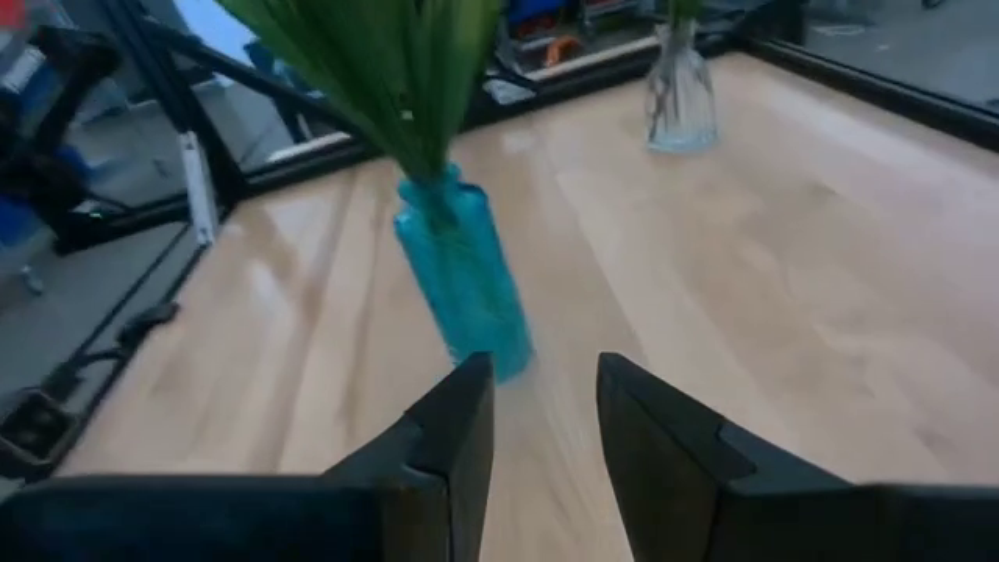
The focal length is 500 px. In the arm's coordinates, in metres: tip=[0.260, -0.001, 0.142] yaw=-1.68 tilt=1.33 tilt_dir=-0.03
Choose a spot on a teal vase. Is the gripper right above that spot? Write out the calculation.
Teal vase: pixel (445, 228)
Going straight down, the gripper lands: below the picture
Error right in the picture: about -0.051 m
Error up in the picture: about 0.146 m
Picture right, in the arm's axes = (cos(yaw), sin(yaw)) = (cos(-1.68), sin(-1.68)) = (-0.109, -0.994)
Picture up, in the arm's axes = (-sin(yaw), cos(yaw)) = (0.994, -0.109)
Move = error right * picture right + error up * picture up = -0.051 * (-0.109, -0.994) + 0.146 * (0.994, -0.109) = (0.151, 0.035) m
Goal = tip + move = (0.260, -0.001) + (0.151, 0.035) = (0.411, 0.034) m
Distance to move = sqrt(0.151^2 + 0.035^2) = 0.155 m
Lined up (within 0.02 m)? 0.155 >= 0.02, so no
